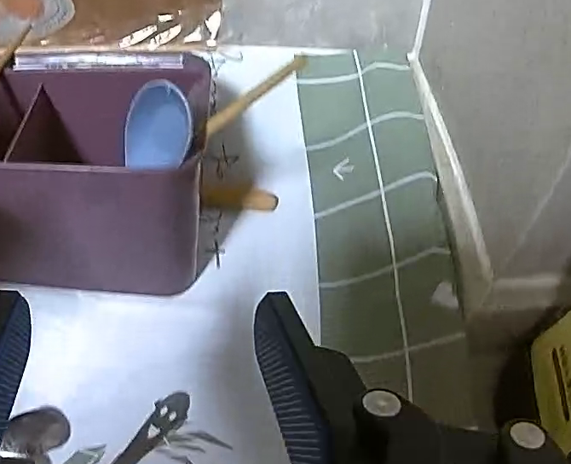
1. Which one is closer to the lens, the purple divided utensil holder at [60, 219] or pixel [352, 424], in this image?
It looks like pixel [352, 424] is nearer.
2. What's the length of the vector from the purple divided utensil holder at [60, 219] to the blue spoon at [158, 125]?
The distance is about 7.3 cm.
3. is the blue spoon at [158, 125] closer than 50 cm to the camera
yep
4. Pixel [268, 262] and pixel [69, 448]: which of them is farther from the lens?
Probably pixel [268, 262].
